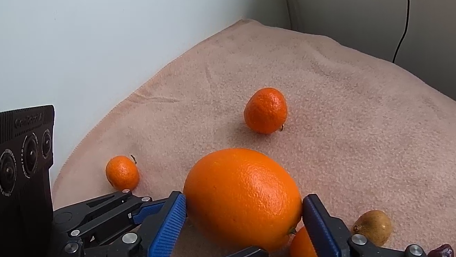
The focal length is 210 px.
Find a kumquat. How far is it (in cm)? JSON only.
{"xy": [301, 246], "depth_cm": 11.5}
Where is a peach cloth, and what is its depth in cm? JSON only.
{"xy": [362, 130], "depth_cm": 16.6}
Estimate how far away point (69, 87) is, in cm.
21.5
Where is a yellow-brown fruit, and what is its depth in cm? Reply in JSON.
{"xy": [373, 227], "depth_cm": 10.3}
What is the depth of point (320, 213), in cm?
9.4
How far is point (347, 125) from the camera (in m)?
0.174
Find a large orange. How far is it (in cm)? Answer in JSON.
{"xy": [241, 196], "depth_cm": 10.3}
